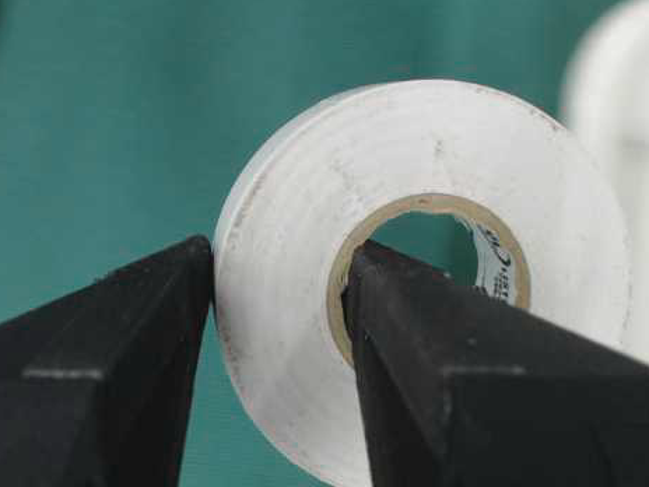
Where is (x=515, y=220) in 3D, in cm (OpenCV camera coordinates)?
(3.0, -0.4, 14.6)

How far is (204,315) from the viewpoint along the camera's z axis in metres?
0.153

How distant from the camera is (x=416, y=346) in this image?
10.0 centimetres

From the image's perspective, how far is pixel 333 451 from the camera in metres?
0.148

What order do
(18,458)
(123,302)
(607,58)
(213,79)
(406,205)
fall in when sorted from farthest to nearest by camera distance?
1. (213,79)
2. (607,58)
3. (406,205)
4. (123,302)
5. (18,458)

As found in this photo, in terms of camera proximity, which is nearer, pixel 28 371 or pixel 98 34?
pixel 28 371

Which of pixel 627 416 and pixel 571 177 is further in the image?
pixel 571 177

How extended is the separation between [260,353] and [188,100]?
0.100m

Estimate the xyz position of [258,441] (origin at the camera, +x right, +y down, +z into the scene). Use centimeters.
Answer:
(-1.6, 4.7, 21.7)

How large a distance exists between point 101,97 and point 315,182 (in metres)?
0.100

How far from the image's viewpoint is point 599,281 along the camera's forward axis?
0.494ft

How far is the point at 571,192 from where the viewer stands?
0.147 meters

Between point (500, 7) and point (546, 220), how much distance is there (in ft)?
0.368

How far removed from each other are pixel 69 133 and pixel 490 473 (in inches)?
6.44

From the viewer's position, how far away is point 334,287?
14.2 centimetres

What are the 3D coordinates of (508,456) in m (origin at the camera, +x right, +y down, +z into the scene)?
(0.016, 0.018, 0.079)

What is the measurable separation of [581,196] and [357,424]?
0.167 ft

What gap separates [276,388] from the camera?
0.470 feet

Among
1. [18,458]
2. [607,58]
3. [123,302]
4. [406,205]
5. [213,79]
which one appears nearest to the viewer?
[18,458]

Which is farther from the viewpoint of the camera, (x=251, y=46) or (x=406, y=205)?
(x=251, y=46)

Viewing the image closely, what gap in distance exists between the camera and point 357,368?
0.139 meters

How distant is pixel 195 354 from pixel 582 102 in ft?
0.346

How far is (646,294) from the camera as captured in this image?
241mm
